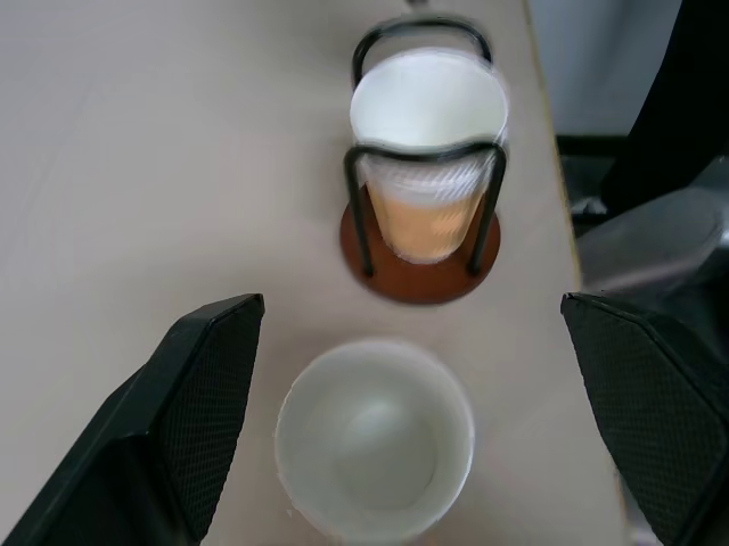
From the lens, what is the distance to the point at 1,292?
30.7cm

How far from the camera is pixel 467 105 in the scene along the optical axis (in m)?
0.225

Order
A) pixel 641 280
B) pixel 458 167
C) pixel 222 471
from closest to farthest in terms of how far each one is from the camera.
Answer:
pixel 222 471
pixel 458 167
pixel 641 280

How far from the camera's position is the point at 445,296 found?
0.273m

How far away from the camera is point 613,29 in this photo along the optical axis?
0.829m

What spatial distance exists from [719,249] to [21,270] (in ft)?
1.845

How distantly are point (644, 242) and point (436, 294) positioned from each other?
30.1 cm

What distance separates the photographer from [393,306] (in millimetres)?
277

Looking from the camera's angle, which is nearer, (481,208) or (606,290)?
(481,208)

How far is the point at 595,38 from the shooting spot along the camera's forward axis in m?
0.846

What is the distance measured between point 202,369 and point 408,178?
0.155 metres

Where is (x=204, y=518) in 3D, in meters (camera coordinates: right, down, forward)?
(-0.026, 0.039, 0.071)

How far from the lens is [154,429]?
0.058m

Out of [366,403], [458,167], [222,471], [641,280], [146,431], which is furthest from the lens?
[641,280]

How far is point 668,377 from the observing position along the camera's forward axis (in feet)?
0.224

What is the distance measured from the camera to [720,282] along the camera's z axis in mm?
399

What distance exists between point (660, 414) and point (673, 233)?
43.7 centimetres

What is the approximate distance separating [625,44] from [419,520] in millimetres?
981

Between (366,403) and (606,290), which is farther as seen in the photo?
(606,290)

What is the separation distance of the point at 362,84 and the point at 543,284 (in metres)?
0.160

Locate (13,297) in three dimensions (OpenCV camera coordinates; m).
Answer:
(-0.241, 0.016, 0.304)

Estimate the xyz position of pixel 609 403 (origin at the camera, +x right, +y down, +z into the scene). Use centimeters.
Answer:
(4.7, 2.5, 8.5)
